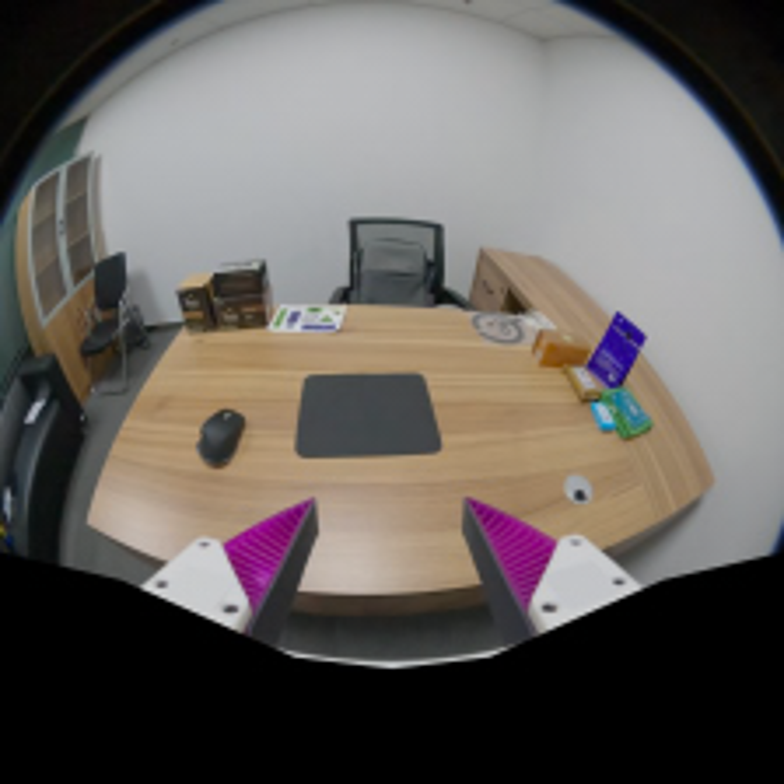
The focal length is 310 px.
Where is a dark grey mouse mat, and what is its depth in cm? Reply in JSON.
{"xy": [365, 418], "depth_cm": 56.5}
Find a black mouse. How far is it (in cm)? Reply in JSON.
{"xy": [222, 435], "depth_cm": 45.5}
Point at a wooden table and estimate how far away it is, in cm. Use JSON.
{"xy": [421, 498], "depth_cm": 45.8}
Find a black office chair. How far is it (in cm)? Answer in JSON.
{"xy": [400, 264], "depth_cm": 117.9}
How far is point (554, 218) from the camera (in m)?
1.434
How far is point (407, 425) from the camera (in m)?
0.562
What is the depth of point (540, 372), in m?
0.721
